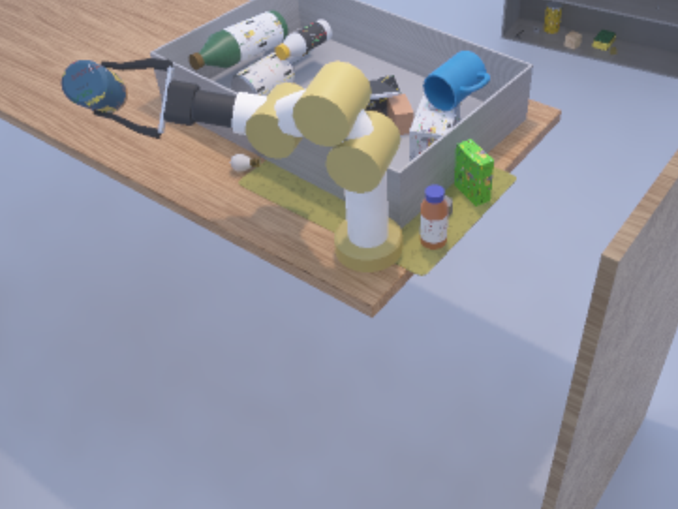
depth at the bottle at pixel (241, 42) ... 1.53 m
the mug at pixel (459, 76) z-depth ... 1.35 m
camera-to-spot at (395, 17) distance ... 1.57 m
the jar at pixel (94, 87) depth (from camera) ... 1.19 m
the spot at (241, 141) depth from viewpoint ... 1.47 m
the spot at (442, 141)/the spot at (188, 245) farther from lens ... the spot at (188, 245)
